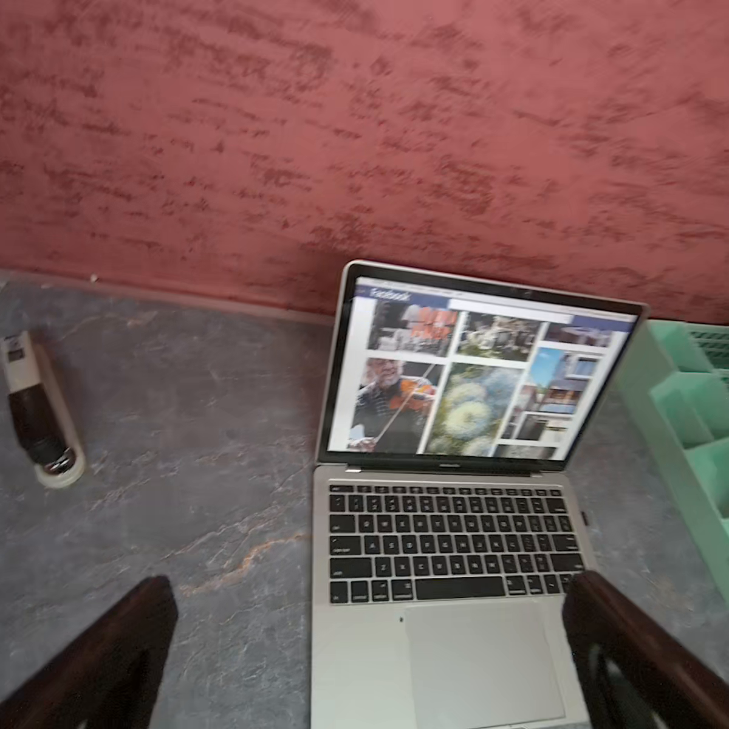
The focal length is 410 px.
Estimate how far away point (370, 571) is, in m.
0.383
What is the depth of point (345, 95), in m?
0.366
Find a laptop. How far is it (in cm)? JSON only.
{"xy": [473, 368], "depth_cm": 40.0}
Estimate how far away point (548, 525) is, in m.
0.453
